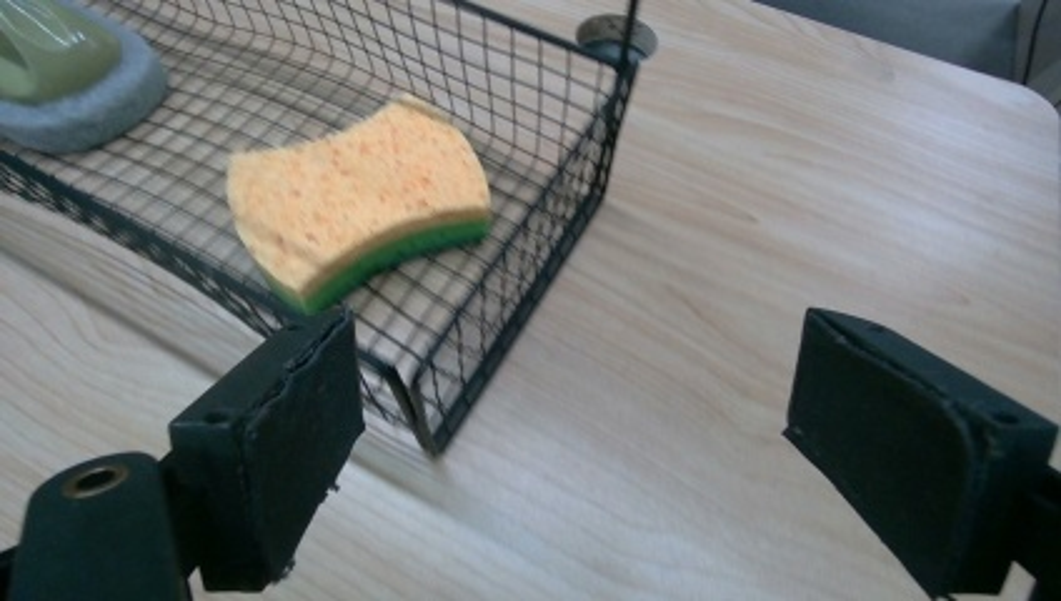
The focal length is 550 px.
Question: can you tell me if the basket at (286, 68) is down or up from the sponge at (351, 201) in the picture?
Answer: Up

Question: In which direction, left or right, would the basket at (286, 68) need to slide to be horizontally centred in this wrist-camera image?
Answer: Right

